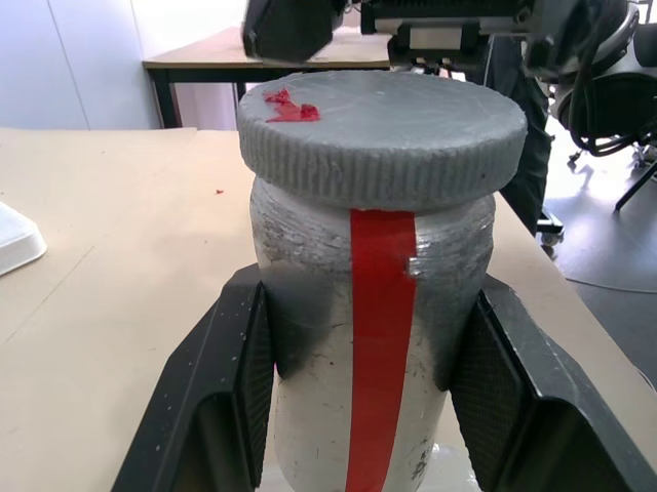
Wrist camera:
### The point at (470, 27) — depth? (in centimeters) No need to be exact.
roughly 14 cm

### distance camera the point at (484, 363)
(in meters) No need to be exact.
roughly 0.07 m

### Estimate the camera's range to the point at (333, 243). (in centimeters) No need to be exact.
roughly 6 cm

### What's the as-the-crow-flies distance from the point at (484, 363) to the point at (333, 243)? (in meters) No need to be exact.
roughly 0.03 m

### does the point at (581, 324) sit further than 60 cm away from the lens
no

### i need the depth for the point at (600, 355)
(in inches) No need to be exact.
roughly 10 in

